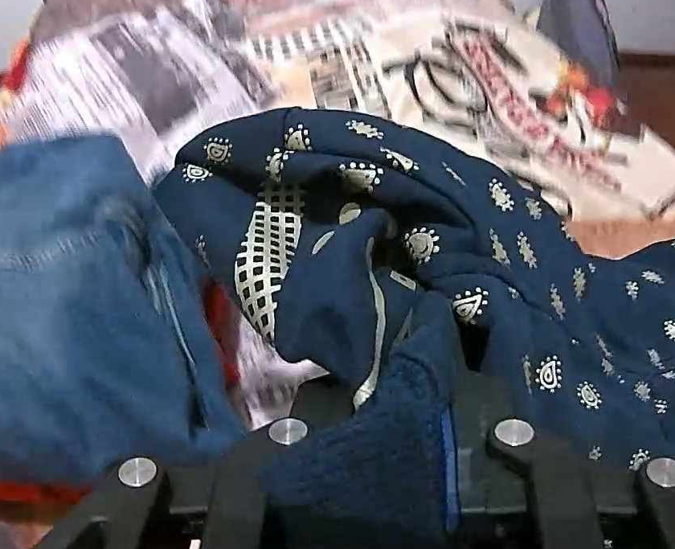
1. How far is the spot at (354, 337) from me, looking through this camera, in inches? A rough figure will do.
4 in
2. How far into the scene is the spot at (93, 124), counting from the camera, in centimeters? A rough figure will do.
44 cm
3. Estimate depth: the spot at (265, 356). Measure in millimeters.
264 mm
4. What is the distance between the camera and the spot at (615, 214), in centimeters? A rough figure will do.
37 cm
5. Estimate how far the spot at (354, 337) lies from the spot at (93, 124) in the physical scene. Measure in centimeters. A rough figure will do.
46 cm
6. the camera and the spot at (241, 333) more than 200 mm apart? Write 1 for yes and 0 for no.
1
